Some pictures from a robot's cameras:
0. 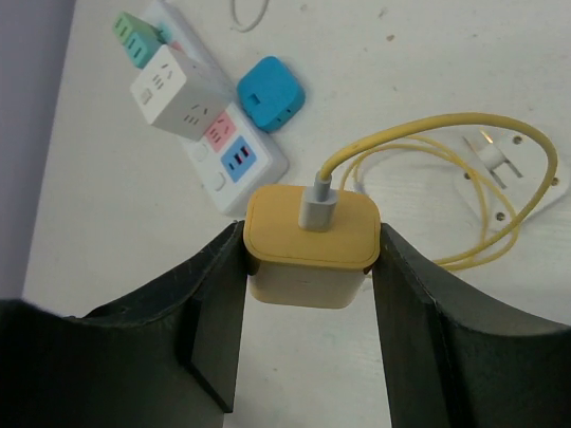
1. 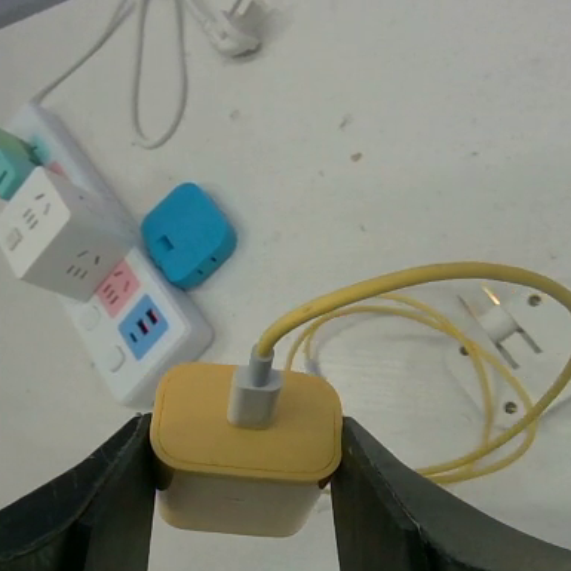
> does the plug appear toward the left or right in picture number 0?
left
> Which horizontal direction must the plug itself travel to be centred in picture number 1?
right
